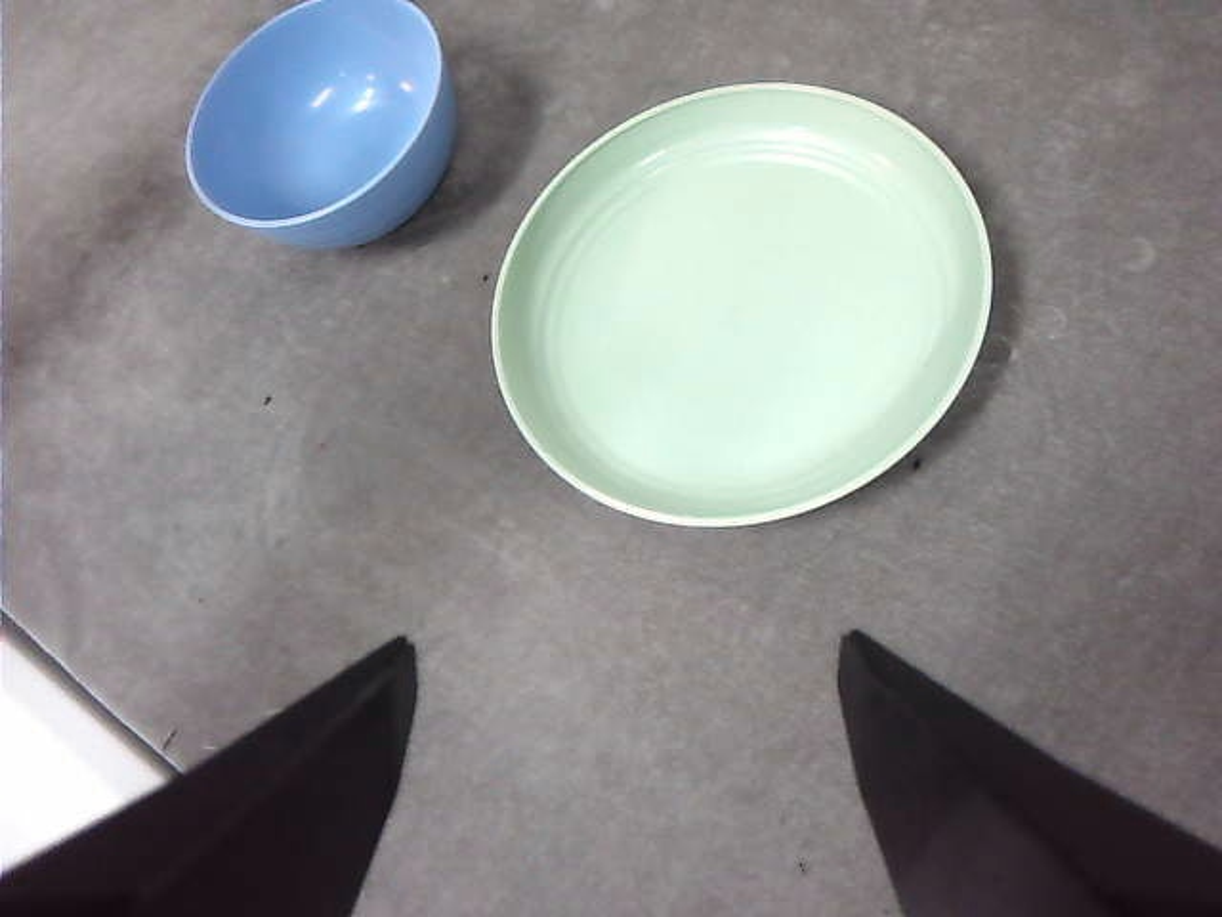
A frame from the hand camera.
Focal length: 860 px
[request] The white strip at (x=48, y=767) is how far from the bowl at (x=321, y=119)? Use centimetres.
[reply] About 34.0 cm, straight-line.
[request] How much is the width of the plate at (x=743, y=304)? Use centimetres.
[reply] I'd say 19.8 cm.
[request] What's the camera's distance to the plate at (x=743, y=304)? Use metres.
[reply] The plate at (x=743, y=304) sits about 0.365 m away.
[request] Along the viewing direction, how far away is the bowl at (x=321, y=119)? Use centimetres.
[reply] I'd estimate 46.1 cm.
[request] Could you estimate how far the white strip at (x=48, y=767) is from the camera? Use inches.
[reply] Looks like 15.0 in.
